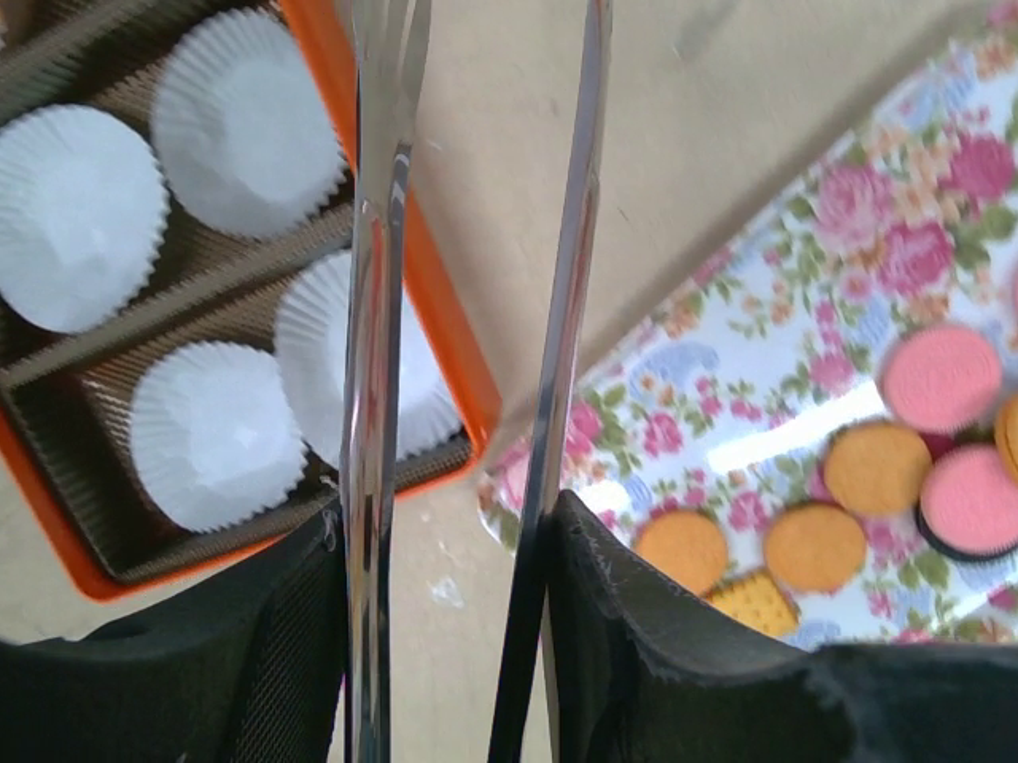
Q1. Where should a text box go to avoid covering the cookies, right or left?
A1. Left

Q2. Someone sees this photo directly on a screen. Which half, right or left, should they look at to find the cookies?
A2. Right

